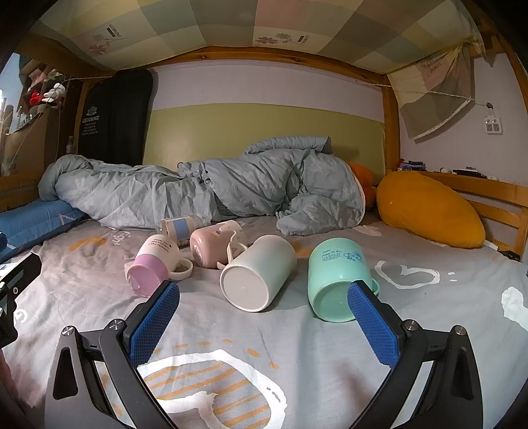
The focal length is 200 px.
width of the white mug located at (253, 277)? Use millimetres. No need to be exact. Format: JSON Answer: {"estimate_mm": 70}
At what distance from the camera does the white mug located at (253, 277) appear? Use millimetres. No need to be exact. Format: JSON Answer: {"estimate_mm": 238}
Report the point-to-point distance between the mint-green cup located at (336, 262) and the yellow pillow located at (415, 203). Use millimetres. No need to be exact. Format: JSON Answer: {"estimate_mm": 559}
